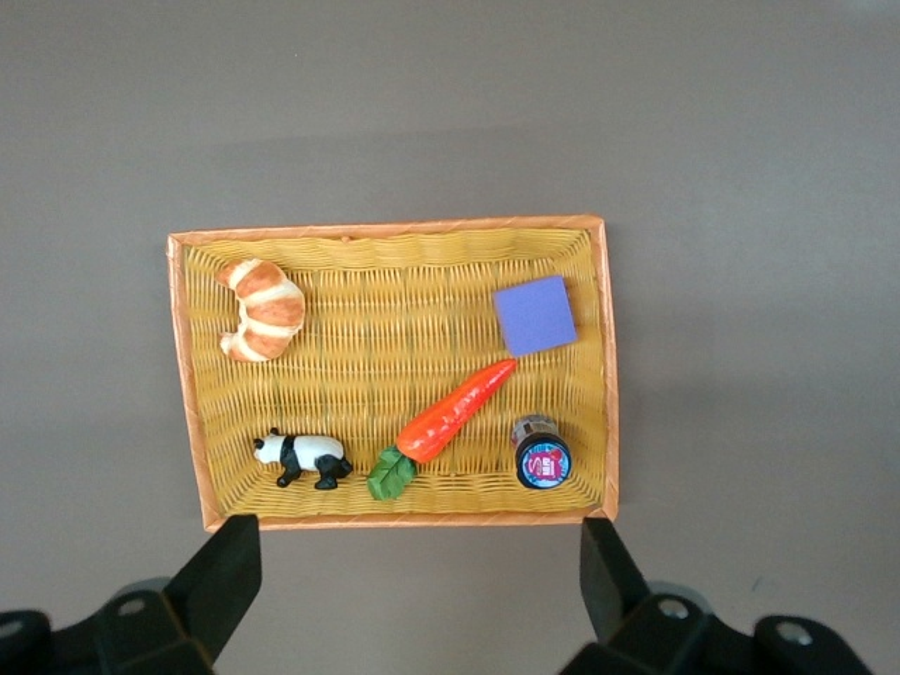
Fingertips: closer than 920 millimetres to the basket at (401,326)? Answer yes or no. yes
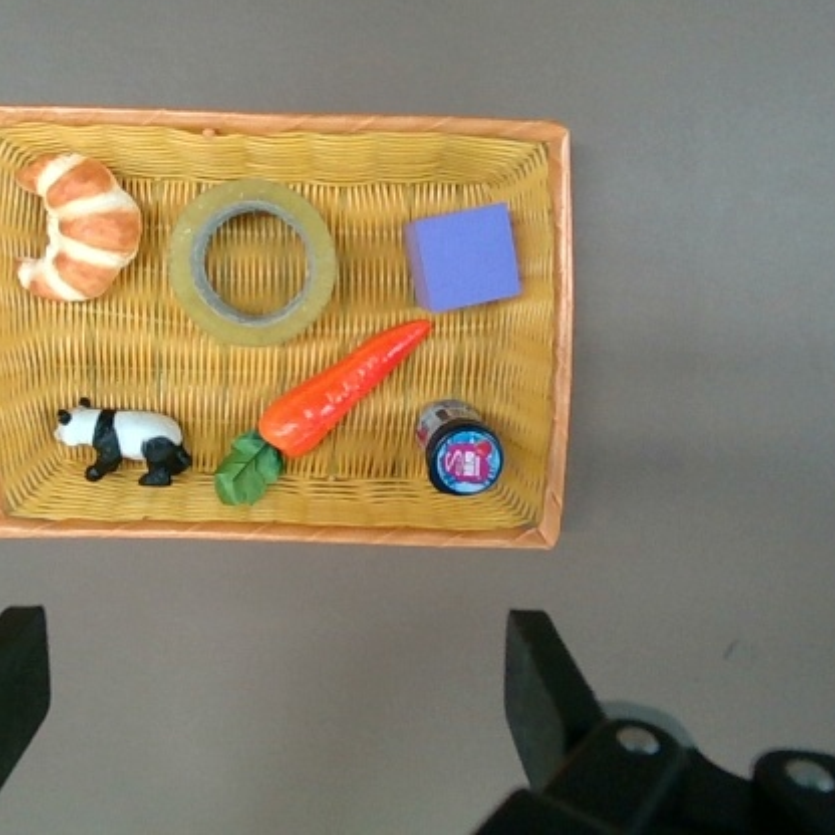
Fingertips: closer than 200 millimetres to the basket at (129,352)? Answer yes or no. no
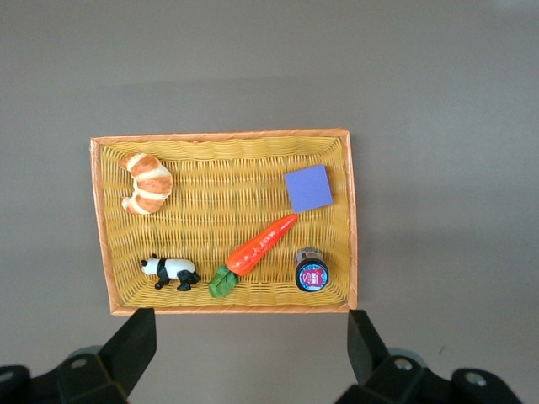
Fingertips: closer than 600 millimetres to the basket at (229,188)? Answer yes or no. yes
